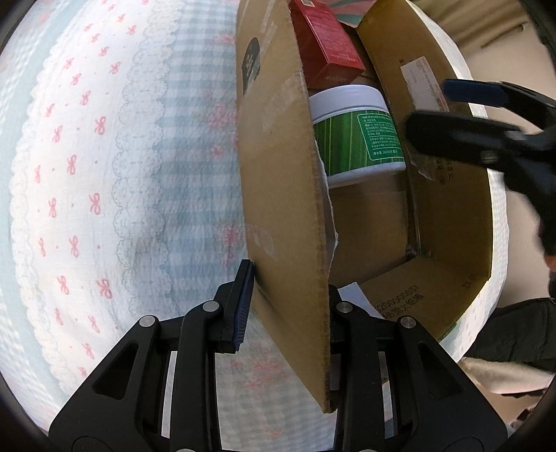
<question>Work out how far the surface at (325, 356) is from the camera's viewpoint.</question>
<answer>59 millimetres</answer>
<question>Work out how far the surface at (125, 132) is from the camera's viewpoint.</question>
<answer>116 millimetres</answer>
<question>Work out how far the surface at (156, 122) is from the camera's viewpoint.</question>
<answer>123 millimetres</answer>
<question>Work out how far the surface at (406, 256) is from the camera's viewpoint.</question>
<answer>178 millimetres</answer>
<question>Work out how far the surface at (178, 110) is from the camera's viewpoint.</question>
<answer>128 millimetres</answer>
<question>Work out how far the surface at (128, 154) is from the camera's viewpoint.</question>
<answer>117 millimetres</answer>
